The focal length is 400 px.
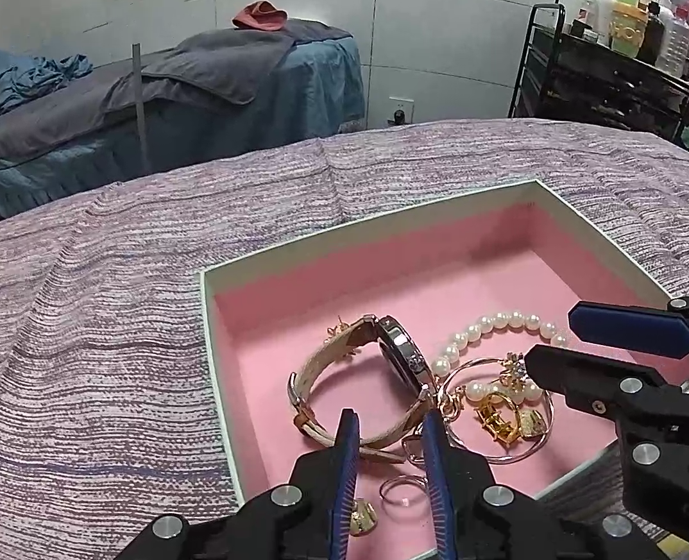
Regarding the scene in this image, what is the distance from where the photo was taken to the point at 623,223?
0.809 ft

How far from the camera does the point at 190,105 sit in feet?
2.167

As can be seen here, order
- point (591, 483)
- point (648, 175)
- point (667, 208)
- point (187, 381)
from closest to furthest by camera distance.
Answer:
point (591, 483)
point (187, 381)
point (667, 208)
point (648, 175)

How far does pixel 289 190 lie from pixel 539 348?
0.237 m

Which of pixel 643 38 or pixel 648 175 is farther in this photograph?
pixel 643 38

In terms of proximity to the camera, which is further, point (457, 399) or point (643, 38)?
point (643, 38)

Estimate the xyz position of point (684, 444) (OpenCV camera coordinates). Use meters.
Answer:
(0.085, 0.039, 0.065)

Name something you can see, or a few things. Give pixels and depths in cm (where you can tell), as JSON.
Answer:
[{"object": "clear ring", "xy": [404, 492]}, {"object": "beige strap", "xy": [331, 349], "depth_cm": 17.6}, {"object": "pearl bracelet", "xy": [493, 325]}, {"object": "pink-lined box", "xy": [364, 222], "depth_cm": 19.3}]

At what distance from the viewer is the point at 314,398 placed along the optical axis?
17.6 cm

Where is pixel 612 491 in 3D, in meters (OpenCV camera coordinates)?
(0.113, 0.088, 0.121)

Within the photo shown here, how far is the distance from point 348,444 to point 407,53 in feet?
4.319

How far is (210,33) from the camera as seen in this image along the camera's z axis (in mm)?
710

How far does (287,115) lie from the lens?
2.481 feet

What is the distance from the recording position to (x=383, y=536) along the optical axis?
5.06 inches

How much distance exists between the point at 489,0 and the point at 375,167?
1.068 metres

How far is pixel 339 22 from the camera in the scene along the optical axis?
1113 millimetres

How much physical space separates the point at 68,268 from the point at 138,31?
5.098 ft

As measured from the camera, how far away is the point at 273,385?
7.24 inches
